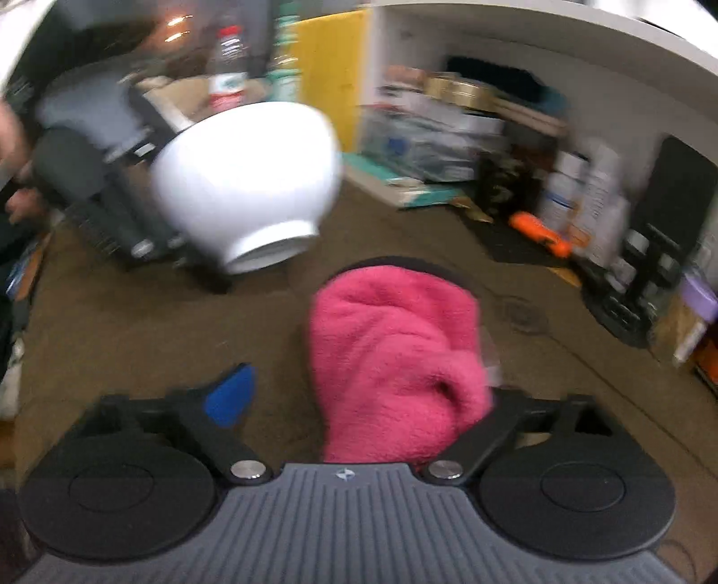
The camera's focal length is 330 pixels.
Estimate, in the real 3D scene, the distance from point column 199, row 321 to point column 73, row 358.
8.4 centimeters.
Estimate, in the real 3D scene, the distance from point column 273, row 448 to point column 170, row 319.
10.1 centimeters.
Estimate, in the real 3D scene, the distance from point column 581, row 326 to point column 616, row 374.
5.1 centimeters.
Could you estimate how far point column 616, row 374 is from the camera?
17.7 centimeters.
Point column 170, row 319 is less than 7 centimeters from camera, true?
No.
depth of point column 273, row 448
12.6 centimeters.
